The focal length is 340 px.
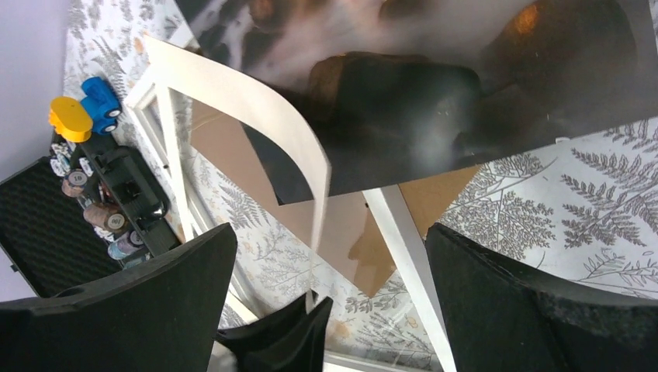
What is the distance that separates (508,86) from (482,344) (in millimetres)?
159

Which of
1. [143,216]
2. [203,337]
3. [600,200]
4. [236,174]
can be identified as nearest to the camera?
[203,337]

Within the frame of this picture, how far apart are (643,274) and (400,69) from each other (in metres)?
0.201

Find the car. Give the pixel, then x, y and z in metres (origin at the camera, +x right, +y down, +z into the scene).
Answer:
(88, 105), at (-0.376, -0.130, 0.512)

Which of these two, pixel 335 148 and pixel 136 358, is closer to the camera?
pixel 136 358

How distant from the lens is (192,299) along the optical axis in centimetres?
10.4

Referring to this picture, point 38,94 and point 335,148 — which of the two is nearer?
point 335,148

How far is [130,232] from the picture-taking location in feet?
1.917

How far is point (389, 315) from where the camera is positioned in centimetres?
36.7

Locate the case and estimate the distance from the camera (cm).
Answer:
(47,225), 71.6 cm

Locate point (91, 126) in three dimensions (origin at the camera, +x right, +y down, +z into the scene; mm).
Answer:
(-374, -98, 517)

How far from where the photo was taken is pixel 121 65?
0.467m

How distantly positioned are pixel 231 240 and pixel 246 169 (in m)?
0.265

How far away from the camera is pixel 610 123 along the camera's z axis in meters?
0.182

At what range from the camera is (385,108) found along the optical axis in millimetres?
237

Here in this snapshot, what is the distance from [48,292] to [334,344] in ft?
2.254

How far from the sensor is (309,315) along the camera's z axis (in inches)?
11.94

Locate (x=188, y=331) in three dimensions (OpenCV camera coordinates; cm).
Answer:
(-4.4, 4.3, 10.1)

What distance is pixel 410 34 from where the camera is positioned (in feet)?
0.705
